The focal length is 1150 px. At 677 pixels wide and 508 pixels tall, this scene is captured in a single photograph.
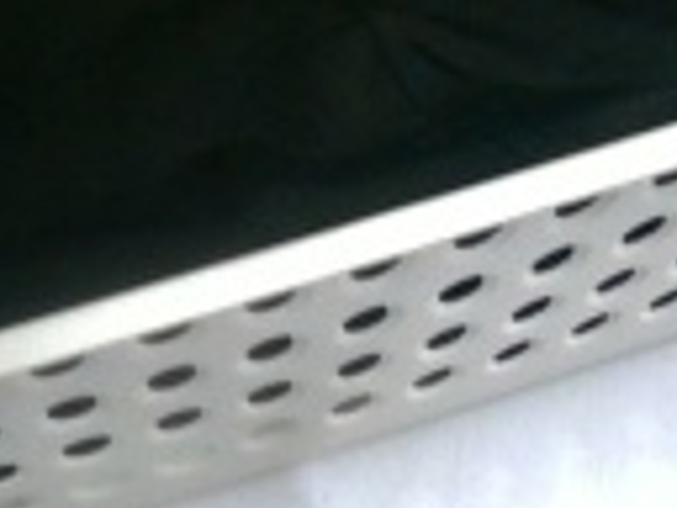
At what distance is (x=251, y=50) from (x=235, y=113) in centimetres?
1.7

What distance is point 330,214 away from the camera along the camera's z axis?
21.1 cm

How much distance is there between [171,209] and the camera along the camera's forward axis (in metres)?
0.22

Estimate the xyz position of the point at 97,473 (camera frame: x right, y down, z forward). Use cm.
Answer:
(-3.9, 3.5, 18.1)

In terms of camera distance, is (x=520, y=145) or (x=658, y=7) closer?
(x=520, y=145)

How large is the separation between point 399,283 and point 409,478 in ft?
0.22

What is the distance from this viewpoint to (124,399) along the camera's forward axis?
0.16 meters

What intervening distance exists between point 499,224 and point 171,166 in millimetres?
103

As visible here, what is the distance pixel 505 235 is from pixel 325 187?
63mm

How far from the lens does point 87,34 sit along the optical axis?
0.831 ft

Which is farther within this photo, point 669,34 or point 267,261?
point 669,34

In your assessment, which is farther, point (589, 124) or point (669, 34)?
point (669, 34)

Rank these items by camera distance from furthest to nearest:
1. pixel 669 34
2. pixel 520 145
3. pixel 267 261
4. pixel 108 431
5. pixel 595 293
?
1. pixel 669 34
2. pixel 520 145
3. pixel 595 293
4. pixel 108 431
5. pixel 267 261

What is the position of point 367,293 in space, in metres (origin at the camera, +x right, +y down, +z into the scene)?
(0.003, 0.005, 0.159)

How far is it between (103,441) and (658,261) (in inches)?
3.61

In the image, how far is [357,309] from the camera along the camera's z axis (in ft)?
0.53

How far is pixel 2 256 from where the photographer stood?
0.22m

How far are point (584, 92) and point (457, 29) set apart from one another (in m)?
0.03

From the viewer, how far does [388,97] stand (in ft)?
0.80

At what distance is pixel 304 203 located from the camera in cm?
21.3

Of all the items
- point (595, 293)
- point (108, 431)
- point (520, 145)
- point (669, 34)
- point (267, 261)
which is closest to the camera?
point (267, 261)

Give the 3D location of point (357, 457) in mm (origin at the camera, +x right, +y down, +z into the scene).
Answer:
(3, 38, 215)

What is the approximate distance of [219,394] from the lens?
0.17m
